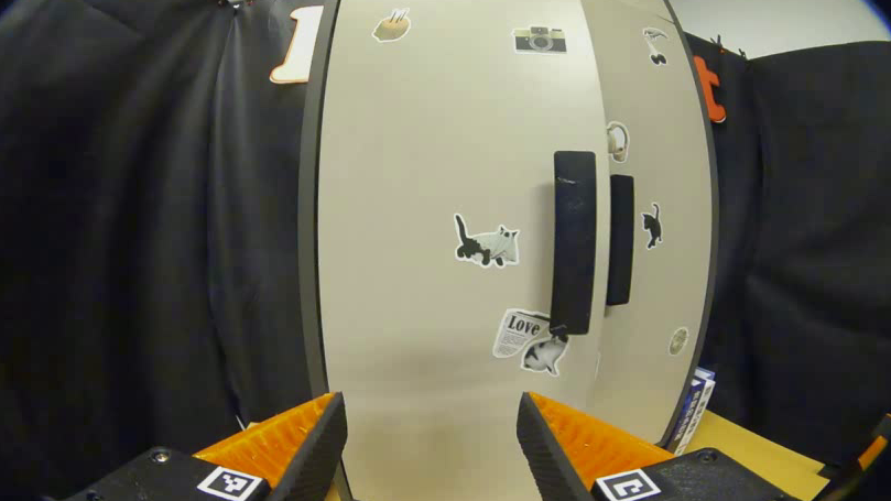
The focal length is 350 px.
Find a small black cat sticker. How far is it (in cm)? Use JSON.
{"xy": [487, 249], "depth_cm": 26.4}
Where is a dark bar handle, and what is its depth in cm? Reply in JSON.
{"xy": [619, 194], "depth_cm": 31.8}
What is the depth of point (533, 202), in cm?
25.5
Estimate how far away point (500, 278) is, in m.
0.264
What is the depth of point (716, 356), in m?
0.879
